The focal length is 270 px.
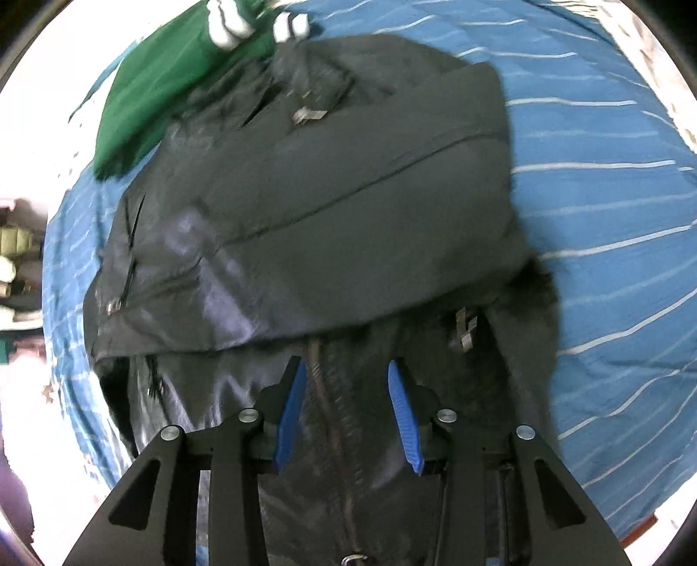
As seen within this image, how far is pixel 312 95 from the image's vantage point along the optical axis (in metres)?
0.157

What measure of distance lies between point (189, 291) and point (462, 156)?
20.9cm

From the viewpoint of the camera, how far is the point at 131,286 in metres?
0.200

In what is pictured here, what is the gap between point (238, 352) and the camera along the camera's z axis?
0.551ft

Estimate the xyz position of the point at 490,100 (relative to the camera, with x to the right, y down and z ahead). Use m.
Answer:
(0.091, -0.129, 0.128)

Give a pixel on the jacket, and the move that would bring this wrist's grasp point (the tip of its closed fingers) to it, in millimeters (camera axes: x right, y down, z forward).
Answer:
(314, 196), offset (-25, -95, 23)

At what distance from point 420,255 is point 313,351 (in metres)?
0.078

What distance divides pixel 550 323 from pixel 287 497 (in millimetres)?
201

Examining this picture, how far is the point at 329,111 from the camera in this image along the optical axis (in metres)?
0.155

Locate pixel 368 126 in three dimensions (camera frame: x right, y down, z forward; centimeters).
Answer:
(0.9, -10.5, 14.6)

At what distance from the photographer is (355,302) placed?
0.143m

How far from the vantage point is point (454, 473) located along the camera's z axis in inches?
2.02

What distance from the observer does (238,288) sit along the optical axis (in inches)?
6.41

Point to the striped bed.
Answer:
[610,217]

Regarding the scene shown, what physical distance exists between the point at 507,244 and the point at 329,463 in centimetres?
16.3

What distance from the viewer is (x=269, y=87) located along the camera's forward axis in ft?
0.547
